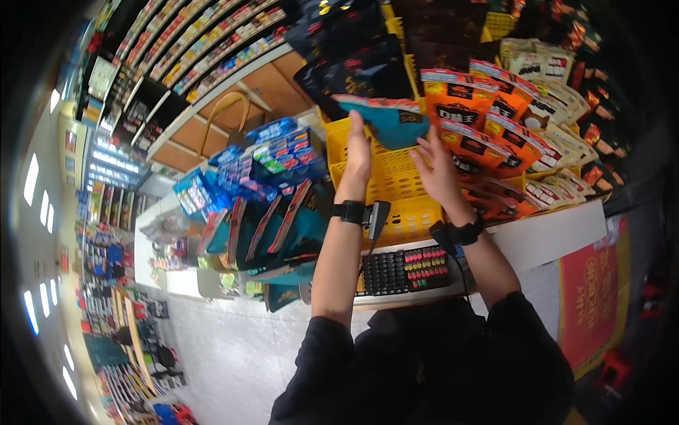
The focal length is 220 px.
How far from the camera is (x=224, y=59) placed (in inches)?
46.17

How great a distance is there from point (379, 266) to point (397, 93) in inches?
18.08

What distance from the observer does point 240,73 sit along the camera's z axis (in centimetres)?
129.6

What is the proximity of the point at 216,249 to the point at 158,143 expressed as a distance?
2.37 meters

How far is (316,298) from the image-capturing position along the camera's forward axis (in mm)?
339

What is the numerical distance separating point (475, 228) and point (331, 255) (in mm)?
247

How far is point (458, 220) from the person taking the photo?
0.33m

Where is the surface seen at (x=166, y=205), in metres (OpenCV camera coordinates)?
(-1.474, -0.073, 1.303)

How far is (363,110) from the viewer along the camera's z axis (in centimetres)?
37.2

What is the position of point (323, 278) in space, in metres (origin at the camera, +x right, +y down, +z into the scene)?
(-0.041, 0.105, 0.345)

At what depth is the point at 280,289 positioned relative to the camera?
63.7 centimetres

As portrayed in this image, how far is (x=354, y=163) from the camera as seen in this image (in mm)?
357

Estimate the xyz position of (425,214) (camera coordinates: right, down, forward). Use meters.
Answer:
(0.245, 0.001, 0.653)

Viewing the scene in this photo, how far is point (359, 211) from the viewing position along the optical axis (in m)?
0.37

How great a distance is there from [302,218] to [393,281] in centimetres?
28.2

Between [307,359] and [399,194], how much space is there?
49.6 centimetres

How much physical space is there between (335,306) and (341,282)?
4.2 centimetres

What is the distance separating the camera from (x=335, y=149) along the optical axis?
21.43 inches
